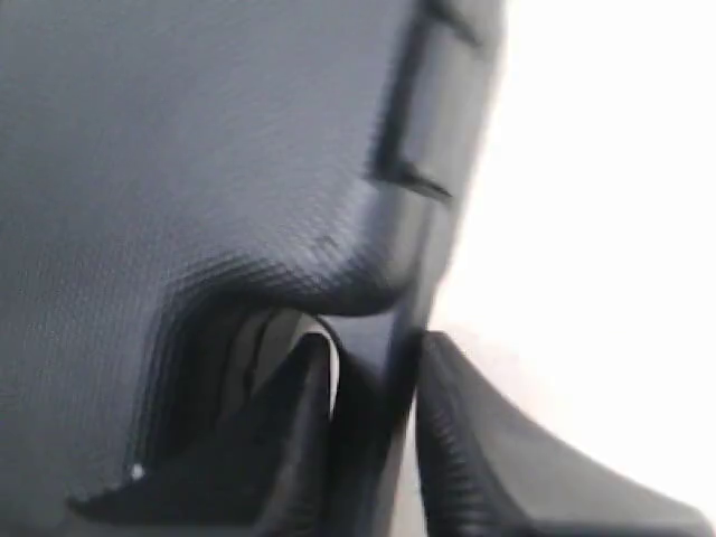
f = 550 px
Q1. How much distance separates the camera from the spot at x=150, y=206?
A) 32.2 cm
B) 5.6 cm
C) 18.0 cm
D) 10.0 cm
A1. D

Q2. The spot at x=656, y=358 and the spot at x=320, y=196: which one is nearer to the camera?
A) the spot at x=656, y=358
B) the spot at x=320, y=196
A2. B

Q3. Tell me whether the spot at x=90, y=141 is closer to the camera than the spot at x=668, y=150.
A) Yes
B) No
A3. A

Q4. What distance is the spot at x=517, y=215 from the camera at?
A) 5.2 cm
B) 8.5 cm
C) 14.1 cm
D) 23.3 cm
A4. C

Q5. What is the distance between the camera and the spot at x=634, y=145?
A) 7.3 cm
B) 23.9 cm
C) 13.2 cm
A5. C

